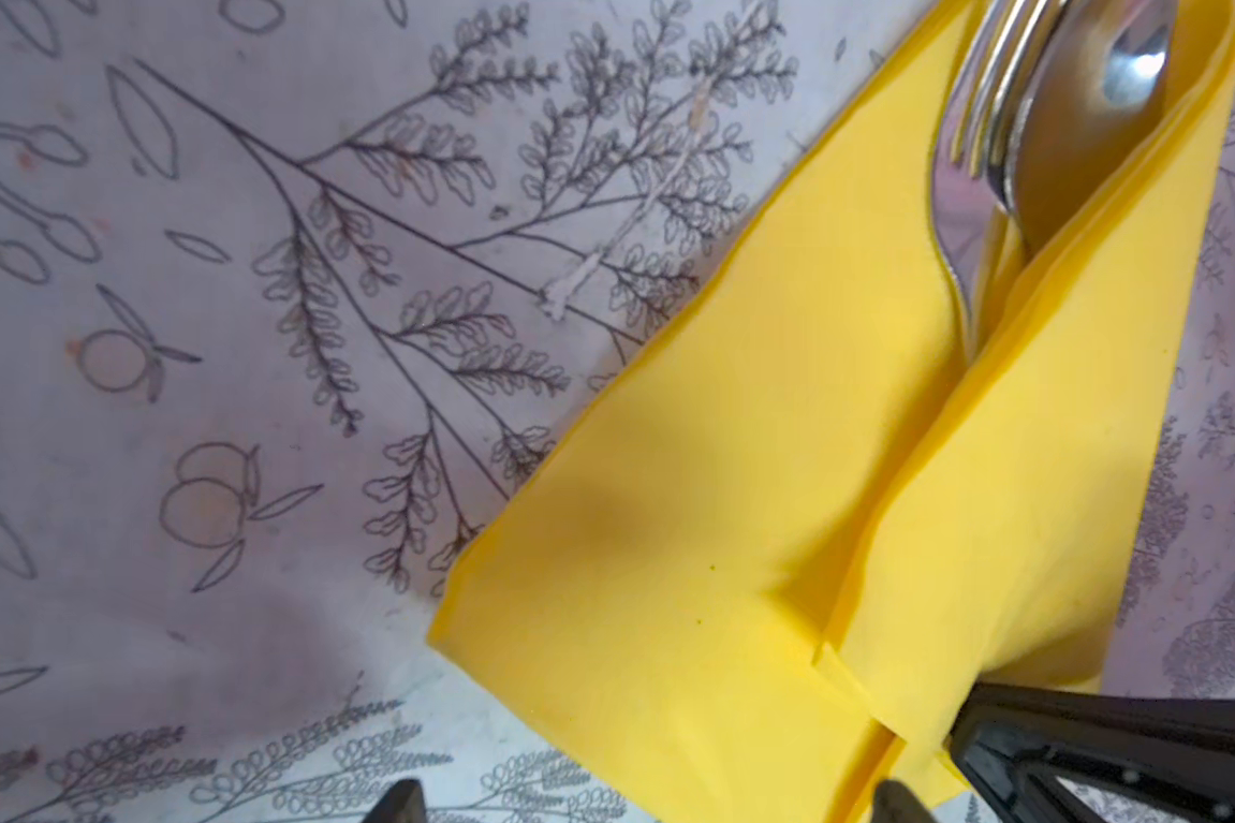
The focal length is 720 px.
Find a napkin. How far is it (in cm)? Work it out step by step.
Position in the image: (766, 513)
Edges: (624, 794), (1230, 93)
Size in pixels = √((1230 − 624)² + (794 − 93)²) = 927 px
Actual size ≈ 17.6 cm
Distance = focal length × actual size / size in pixels = 720 × 17.6 / 927 = 13.7 cm
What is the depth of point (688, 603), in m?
0.128
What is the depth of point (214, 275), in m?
0.088
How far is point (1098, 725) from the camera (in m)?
0.159
